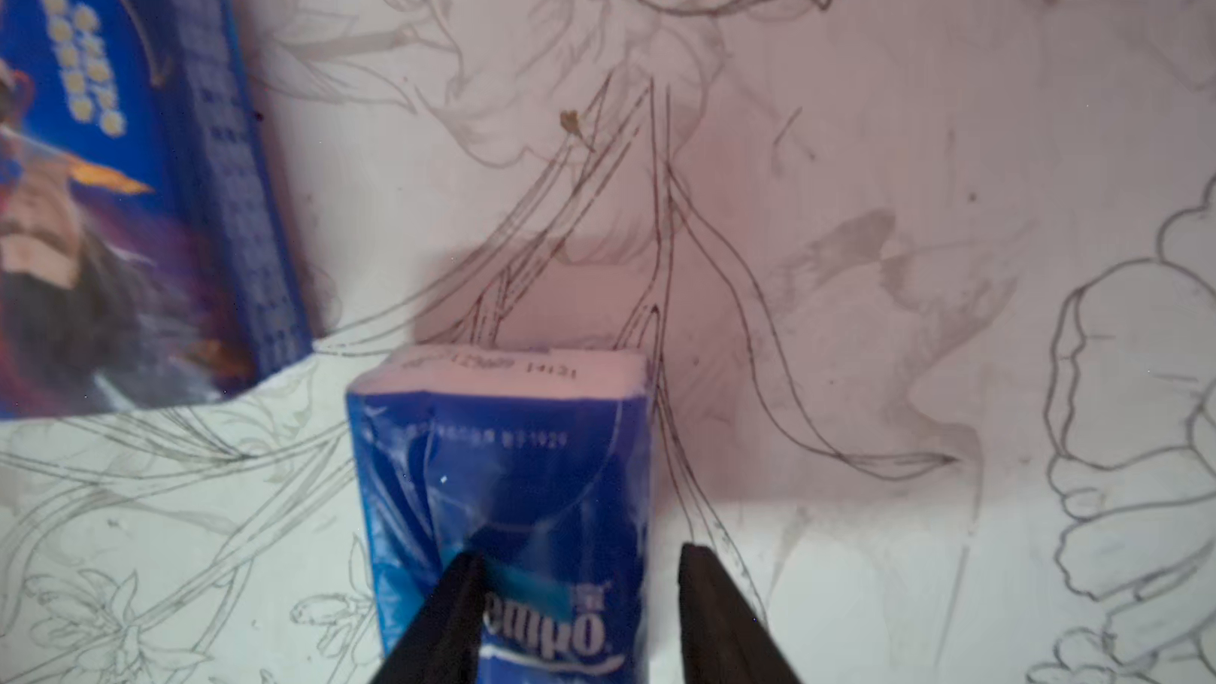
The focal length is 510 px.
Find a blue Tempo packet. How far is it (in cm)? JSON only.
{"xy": [498, 474], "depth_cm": 8.1}
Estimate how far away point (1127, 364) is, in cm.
9.6
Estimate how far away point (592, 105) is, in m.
0.097
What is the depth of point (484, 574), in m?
0.085
